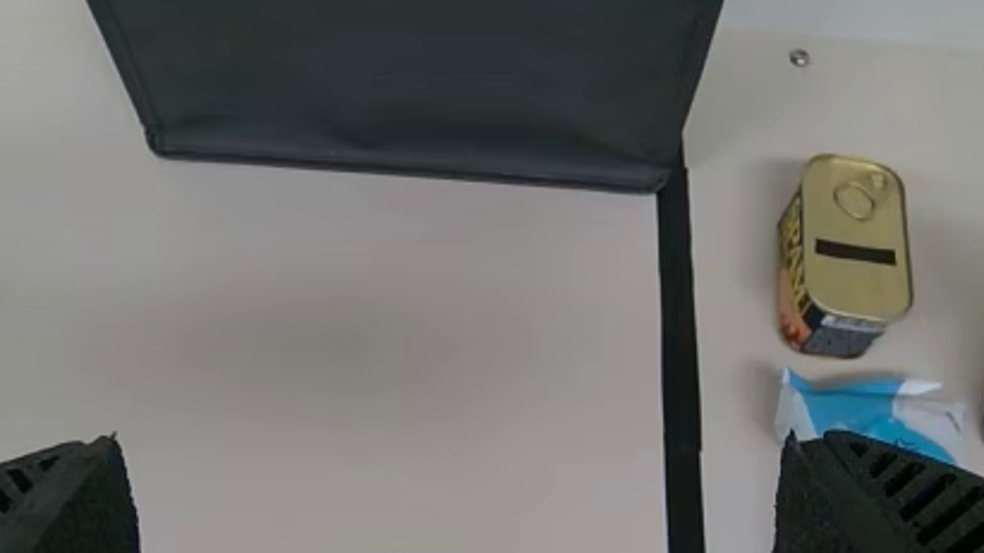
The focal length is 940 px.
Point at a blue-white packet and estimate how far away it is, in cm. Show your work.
Location: (901, 412)
Edges: (778, 401), (963, 425)
Apparent size = sqrt((963 - 778)^2 + (425 - 401)^2) = 187 px
Real size ≈ 8.5 cm
Distance = focal length * real size / apparent size = 940 * 8.5 / 187 = 42.7 cm
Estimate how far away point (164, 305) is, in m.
0.485
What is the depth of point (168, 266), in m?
0.495
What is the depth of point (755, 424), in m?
0.481
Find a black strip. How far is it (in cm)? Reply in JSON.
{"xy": [678, 312], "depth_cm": 50.7}
